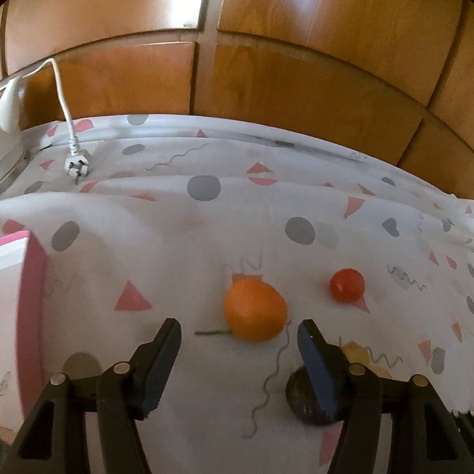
If the orange at column 255, row 312 started tipping sideways toward the tomato at column 348, row 284, which side of the orange at column 255, row 312, right or left as the camera sees it, would need a brace?
right
If the gripper is at the image centre, which way, left or right, must it move in the image to reach the tomato at column 348, row 284?
right
